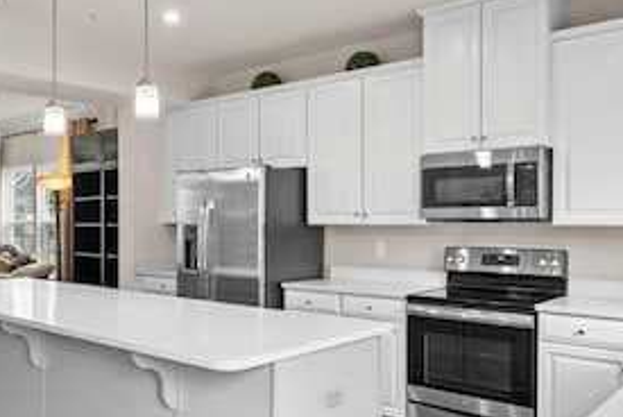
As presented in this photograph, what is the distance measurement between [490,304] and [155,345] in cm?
212

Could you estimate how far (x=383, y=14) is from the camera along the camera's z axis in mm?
4257

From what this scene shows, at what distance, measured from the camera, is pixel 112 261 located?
19.5 ft

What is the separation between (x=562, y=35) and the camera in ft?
12.2

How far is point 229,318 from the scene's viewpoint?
275 cm

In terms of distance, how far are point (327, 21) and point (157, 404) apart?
110 inches

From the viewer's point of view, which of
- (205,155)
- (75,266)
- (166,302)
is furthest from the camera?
(75,266)

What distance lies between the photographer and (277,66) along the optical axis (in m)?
5.39

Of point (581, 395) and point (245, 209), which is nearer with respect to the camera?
point (581, 395)

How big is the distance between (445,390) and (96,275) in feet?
12.3

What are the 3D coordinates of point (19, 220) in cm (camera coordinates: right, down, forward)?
(-399, 17, 863)

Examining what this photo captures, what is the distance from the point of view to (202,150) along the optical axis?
5.38 m

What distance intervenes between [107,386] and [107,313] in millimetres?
310

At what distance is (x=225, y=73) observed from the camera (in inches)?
225

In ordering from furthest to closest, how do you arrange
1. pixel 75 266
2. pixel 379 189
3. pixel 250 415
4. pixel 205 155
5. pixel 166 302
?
pixel 75 266
pixel 205 155
pixel 379 189
pixel 166 302
pixel 250 415

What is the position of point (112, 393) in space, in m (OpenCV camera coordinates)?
(-0.85, 0.78, 2.71)

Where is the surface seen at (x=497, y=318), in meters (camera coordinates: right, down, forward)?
(0.96, 0.58, 3.61)

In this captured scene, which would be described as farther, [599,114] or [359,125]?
[359,125]

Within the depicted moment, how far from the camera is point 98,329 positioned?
7.90 feet

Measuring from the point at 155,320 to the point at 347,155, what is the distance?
88.3 inches

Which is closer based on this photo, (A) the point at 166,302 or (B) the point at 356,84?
(A) the point at 166,302

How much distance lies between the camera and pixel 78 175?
21.6 feet

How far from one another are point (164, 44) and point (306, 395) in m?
3.23
